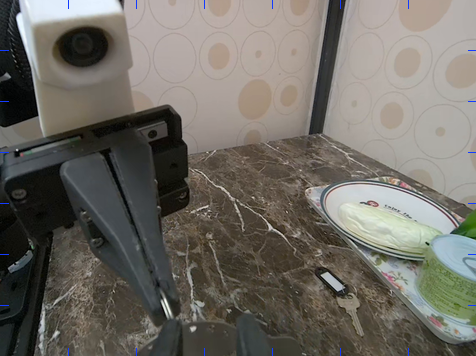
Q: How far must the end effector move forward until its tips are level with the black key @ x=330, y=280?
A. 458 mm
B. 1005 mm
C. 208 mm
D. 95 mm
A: C
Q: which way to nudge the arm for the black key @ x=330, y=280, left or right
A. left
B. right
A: B
